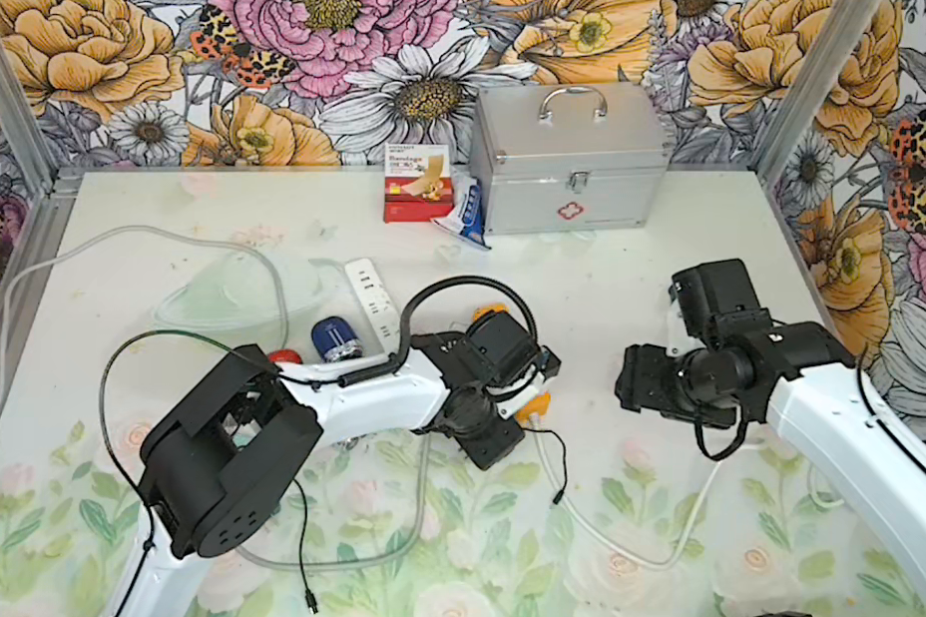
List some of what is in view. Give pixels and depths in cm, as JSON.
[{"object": "silver metal case", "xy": [583, 154], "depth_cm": 104.9}]
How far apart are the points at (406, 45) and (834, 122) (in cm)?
62.9
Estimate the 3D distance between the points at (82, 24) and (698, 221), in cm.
96.3
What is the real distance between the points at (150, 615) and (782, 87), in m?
1.110
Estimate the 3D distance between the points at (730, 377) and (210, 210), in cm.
82.8
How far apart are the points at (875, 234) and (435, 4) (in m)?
0.665
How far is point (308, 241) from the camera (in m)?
1.154
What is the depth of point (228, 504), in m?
0.517
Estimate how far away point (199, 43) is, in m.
1.095
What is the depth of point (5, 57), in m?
1.099
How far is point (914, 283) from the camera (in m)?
0.942
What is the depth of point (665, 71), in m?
1.138
